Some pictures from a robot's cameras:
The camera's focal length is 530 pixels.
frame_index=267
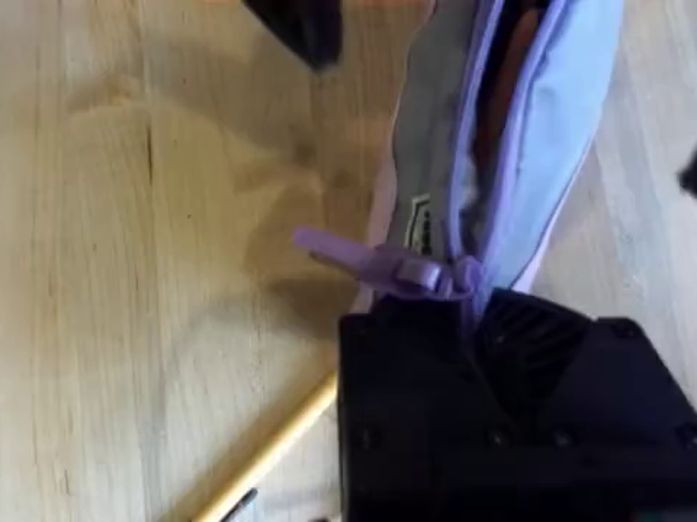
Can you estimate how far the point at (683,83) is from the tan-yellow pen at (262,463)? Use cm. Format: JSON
{"answer_cm": 27.8}
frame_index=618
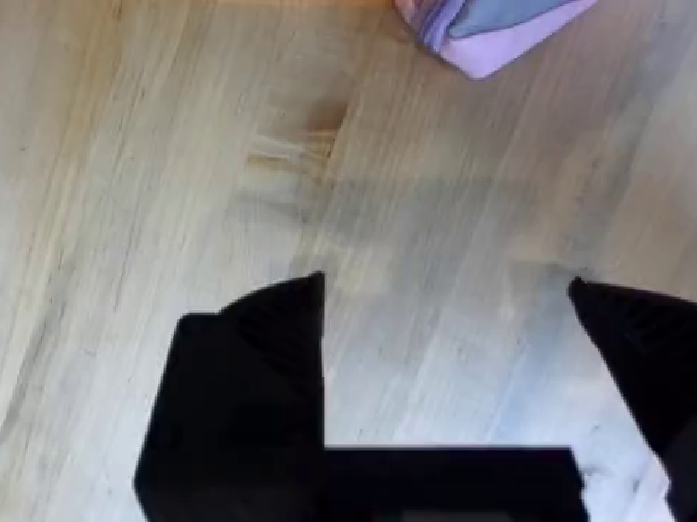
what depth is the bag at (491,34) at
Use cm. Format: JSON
{"answer_cm": 26.6}
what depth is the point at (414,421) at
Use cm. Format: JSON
{"answer_cm": 30.8}
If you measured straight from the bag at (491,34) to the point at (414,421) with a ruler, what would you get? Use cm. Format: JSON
{"answer_cm": 21.2}
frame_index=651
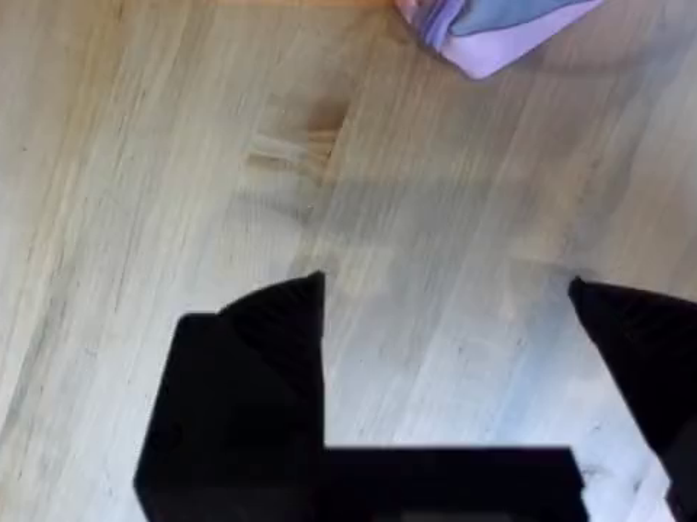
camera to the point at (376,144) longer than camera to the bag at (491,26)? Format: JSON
{"answer": true}
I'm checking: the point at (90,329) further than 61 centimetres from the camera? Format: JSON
{"answer": false}
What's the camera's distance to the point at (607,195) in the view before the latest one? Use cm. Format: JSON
{"answer_cm": 29.7}
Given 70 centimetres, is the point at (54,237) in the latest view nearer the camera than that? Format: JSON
{"answer": true}
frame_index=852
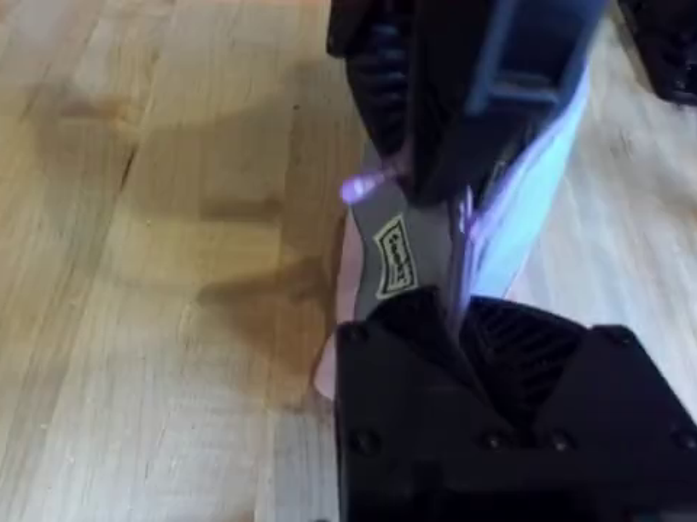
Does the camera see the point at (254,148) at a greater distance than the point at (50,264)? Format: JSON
{"answer": true}
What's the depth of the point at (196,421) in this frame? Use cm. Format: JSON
{"answer_cm": 23.7}
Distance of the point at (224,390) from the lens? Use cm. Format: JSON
{"answer_cm": 24.6}
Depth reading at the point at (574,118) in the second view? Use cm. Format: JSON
{"answer_cm": 29.6}
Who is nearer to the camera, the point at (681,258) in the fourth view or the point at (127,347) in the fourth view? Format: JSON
{"answer": "point at (127,347) in the fourth view"}
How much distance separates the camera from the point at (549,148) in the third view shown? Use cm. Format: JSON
{"answer_cm": 29.7}
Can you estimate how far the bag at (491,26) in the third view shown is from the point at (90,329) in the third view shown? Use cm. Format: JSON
{"answer_cm": 28.0}
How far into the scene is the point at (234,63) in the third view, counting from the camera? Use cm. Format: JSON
{"answer_cm": 30.5}
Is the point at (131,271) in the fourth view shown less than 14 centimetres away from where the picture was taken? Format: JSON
{"answer": false}
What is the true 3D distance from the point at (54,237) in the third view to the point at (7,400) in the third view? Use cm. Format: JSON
{"answer_cm": 10.8}
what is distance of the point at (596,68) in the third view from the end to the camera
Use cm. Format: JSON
{"answer_cm": 29.4}
